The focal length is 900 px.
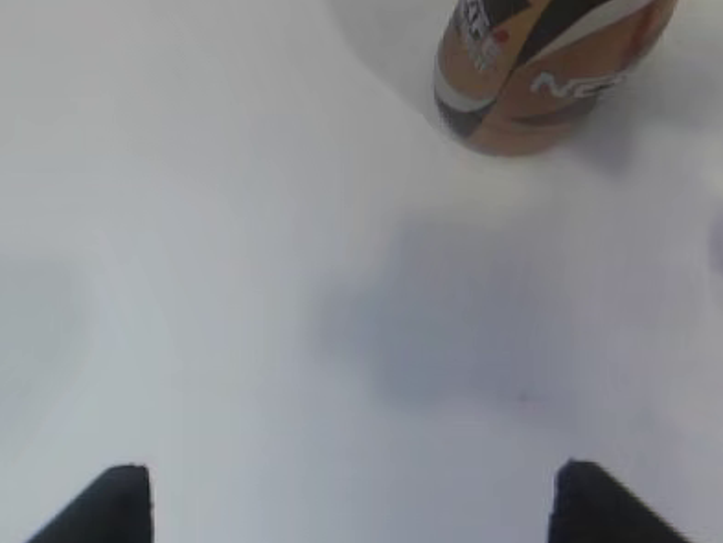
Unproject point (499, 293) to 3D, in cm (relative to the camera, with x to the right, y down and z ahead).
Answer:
(4.9, 0.8, 32.1)

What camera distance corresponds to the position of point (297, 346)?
1.006 feet

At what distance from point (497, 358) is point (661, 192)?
9.0 centimetres

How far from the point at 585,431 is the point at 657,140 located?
11.4 centimetres

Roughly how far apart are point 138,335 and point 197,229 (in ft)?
0.14

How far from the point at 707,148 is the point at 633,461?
122 mm

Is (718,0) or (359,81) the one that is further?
(718,0)

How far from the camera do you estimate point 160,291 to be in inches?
12.01

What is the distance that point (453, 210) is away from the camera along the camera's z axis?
1.071ft

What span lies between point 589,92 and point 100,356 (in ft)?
0.58

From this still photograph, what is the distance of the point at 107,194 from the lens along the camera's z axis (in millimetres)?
311

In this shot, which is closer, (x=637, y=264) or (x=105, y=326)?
(x=105, y=326)

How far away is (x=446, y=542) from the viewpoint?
297 millimetres

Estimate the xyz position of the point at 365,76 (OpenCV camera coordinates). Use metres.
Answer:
(0.001, -0.072, 0.335)

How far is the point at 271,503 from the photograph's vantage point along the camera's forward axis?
0.29 meters

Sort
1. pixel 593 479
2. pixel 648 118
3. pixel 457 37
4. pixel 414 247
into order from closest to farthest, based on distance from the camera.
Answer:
pixel 593 479, pixel 457 37, pixel 414 247, pixel 648 118

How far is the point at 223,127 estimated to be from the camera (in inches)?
12.70

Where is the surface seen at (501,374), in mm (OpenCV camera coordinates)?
(48, 36, 314)

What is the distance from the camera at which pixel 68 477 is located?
28.6 cm

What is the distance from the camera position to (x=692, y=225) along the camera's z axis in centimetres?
33.8

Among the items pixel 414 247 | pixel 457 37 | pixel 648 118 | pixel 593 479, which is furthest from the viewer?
pixel 648 118

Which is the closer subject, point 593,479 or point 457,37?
point 593,479

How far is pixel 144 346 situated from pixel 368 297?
3.08 inches
